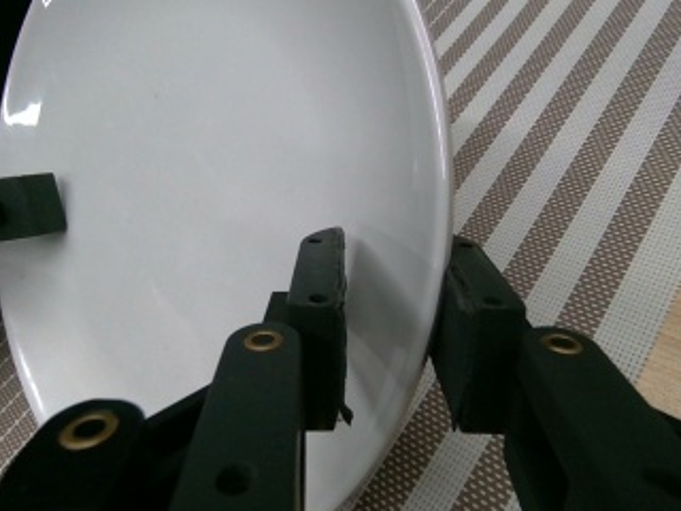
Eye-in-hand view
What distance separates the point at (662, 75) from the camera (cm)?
19.0
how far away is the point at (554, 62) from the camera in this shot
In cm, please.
21.6
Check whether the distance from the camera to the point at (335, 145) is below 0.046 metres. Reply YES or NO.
NO.
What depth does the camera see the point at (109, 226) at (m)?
0.181
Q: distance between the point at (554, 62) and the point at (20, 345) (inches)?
10.2
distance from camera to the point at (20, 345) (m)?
0.178
